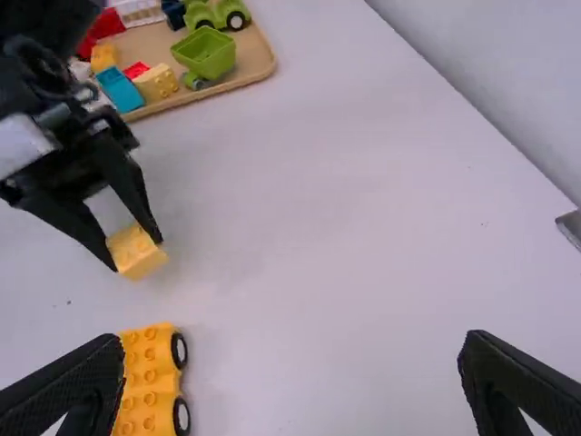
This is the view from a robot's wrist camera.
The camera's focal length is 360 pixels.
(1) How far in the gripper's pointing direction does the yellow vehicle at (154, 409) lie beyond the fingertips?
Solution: 0.09 m
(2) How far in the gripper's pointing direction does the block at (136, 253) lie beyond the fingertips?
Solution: 0.16 m
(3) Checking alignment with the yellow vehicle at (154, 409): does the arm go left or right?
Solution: left
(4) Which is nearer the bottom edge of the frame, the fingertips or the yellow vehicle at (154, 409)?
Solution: the yellow vehicle at (154, 409)
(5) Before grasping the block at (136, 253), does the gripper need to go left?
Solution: yes
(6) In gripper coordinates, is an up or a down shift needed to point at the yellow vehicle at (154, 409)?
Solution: down
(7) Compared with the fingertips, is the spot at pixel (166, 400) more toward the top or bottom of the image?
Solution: bottom
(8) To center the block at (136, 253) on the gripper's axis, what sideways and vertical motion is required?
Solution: left 0.12 m / down 0.06 m
